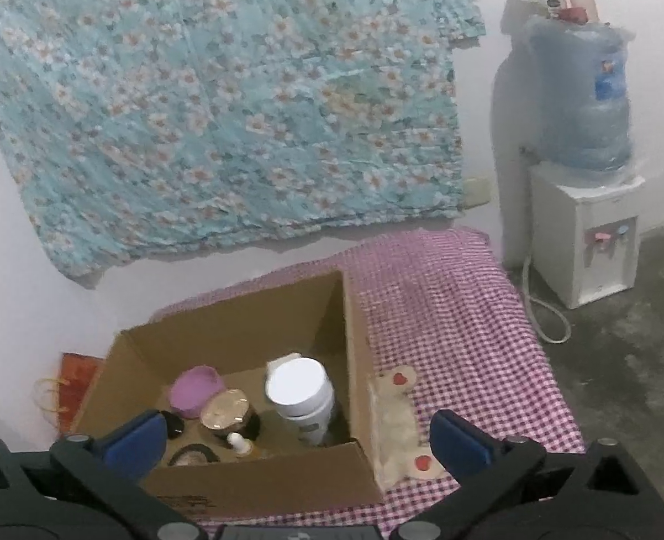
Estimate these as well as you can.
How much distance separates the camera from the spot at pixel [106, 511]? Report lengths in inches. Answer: 2.1 inches from the camera.
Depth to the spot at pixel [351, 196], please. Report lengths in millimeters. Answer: I'd say 1071 millimeters.
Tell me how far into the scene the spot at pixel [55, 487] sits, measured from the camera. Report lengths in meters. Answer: 0.062 meters, roughly.
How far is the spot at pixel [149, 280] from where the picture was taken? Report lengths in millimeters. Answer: About 1192 millimeters from the camera.
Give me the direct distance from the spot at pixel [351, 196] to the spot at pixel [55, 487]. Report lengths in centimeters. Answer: Looks like 104.2 centimeters.
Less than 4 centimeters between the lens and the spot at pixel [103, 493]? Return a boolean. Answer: False
